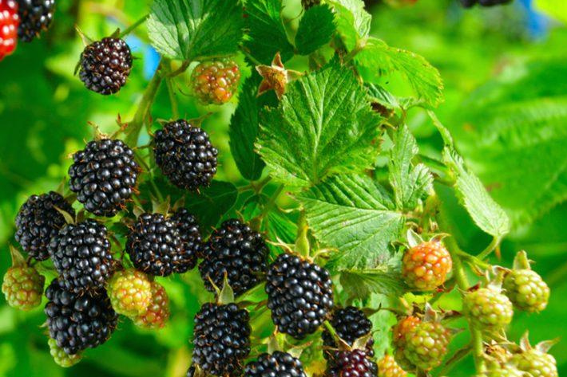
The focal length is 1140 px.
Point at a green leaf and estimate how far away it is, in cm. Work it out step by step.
Location: (319, 129)
Endpoints: (270, 170), (363, 90)
Apparent size = √((363 − 270)² + (170 − 90)²) = 123 px
Real size ≈ 3.4 cm
Depth = focal length × real size / apparent size = 1140 × 3.4 / 123 = 31.5 cm
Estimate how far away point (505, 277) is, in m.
0.32
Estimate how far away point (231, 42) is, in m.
0.32
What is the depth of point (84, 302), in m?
0.32
